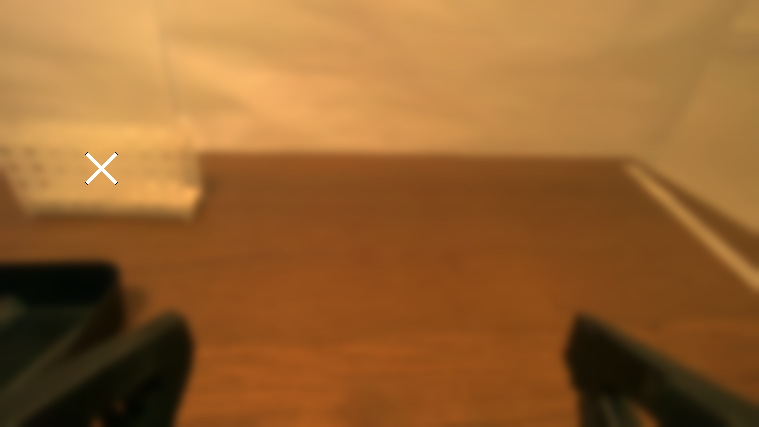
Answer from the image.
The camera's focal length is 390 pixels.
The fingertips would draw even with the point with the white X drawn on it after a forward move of 11.1 in.
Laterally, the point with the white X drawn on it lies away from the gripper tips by 12.4 in left.
